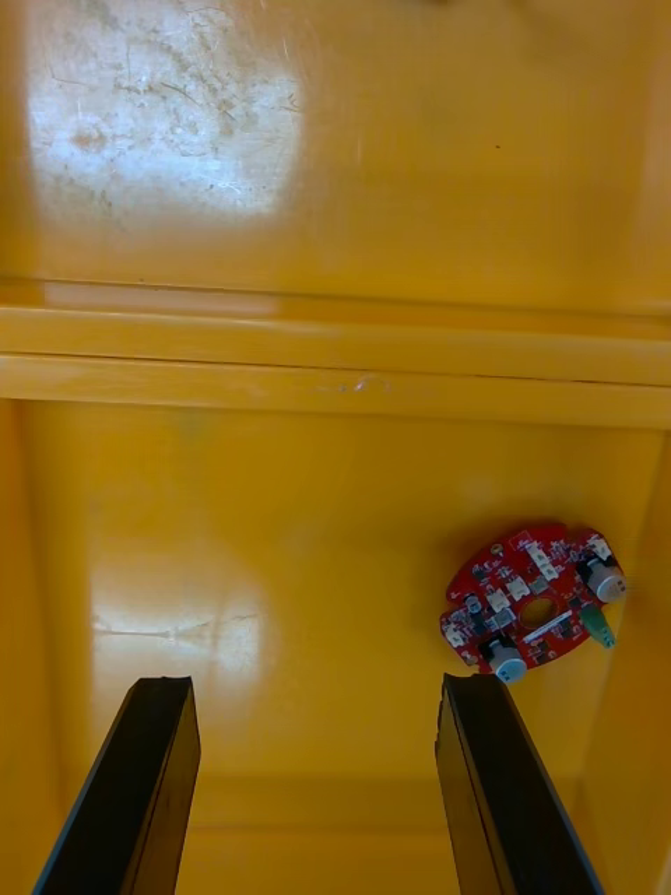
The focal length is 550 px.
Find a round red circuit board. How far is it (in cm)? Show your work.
Position in the image: (534, 589)
Edges: (446, 640), (613, 556)
Size in the image = √((613 − 446)² + (640 − 556)²) = 187 px
True size ≈ 8.9 cm
Distance = focal length × true size / size in the image = 550 × 8.9 / 187 = 26.2 cm
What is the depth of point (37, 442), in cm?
25.2
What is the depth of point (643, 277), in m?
0.238
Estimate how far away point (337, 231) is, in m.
0.229
